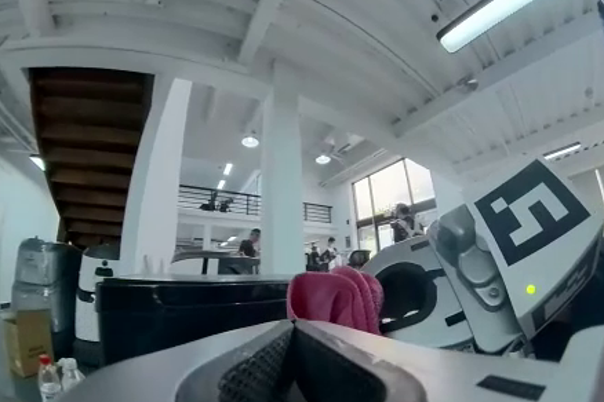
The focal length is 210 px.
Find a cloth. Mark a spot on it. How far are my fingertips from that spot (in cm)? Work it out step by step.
Where the fingertips would meet: pixel (304, 315), depth ≈ 11.0 cm
Cloth: pixel (335, 296), depth ≈ 14.0 cm
Forward = object depth − fingertip depth = 14.0 − 11.0 = 3.0 cm
Right of the fingertips ≈ 2.4 cm
Down from the fingertips ≈ 0.1 cm
Distance = √(forward² + right² + down²) = √(3.0² + 2.4² + 0.1²) = 3.8 cm
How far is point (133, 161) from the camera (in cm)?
186.2
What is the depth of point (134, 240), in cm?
105.4
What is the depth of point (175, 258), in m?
1.443
